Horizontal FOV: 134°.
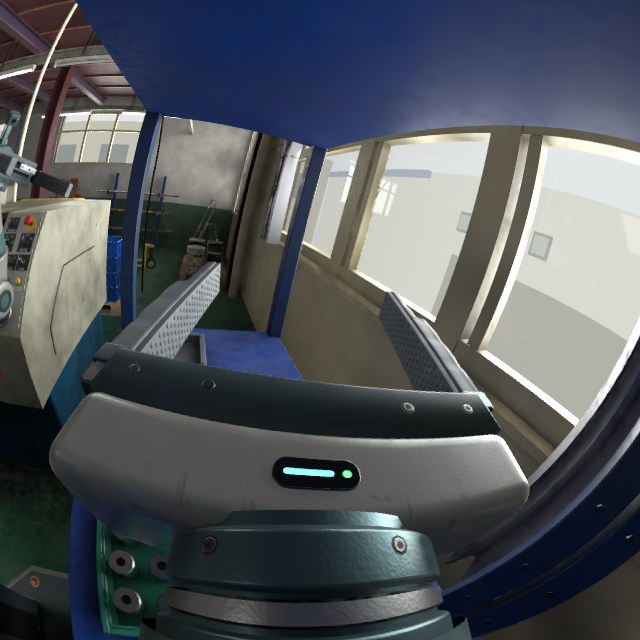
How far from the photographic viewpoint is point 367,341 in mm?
1274

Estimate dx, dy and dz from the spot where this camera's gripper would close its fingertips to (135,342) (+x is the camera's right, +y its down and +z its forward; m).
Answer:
(-0.060, 0.032, -0.116)

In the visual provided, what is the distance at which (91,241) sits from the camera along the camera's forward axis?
3.401ft

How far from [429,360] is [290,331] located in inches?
80.21

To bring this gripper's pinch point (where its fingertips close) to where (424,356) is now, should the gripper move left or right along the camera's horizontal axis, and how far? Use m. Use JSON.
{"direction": "right", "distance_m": 0.069}

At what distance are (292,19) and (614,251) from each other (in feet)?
24.152

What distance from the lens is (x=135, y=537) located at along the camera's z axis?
0.048 metres

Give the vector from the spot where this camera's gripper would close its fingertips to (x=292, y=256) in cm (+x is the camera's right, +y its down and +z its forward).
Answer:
(-6.5, -15.9, 55.8)

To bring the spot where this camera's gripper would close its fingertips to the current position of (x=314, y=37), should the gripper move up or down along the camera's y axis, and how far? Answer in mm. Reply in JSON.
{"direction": "up", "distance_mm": 262}

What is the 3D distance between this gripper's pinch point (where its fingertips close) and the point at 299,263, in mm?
1915

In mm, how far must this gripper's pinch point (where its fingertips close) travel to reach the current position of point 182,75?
413

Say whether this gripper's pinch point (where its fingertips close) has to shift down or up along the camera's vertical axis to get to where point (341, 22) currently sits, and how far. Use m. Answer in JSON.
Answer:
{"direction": "up", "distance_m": 0.242}

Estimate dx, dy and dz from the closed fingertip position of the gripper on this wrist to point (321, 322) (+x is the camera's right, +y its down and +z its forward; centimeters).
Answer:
(2.3, 3.8, 148.8)

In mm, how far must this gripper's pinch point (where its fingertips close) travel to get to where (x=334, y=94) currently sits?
326

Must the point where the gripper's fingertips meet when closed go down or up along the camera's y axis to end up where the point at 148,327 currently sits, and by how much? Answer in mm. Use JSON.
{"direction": "down", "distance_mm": 26}

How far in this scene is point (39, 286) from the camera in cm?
58.7

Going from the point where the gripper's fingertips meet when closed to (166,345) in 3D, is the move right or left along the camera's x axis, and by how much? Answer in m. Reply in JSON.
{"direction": "left", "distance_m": 0.059}

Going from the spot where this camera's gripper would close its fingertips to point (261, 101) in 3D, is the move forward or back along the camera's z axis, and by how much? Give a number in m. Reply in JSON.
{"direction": "forward", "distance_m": 0.168}

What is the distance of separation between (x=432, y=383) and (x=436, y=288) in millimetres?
9114

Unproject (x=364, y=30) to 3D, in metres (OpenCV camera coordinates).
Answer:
(0.040, -0.262, 0.143)
